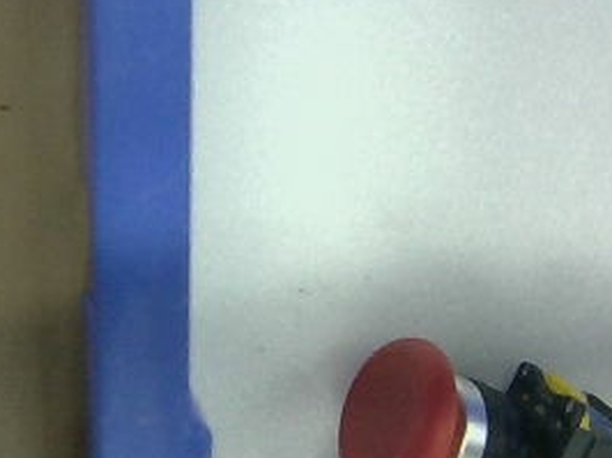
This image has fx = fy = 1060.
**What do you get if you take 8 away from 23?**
Taking 8 away from 23 leaves 15.

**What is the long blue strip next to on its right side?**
A pale, whitish surface.

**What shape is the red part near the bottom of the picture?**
It is rounded, like a dome or a mushroom cap.

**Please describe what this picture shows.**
A pale surface with a blue strip along its left side, a brown area beyond that, and a red rounded object with a silver band and black and yellow parts at the bottom right.

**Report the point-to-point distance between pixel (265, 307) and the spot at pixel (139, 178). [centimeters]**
13.1 centimetres.

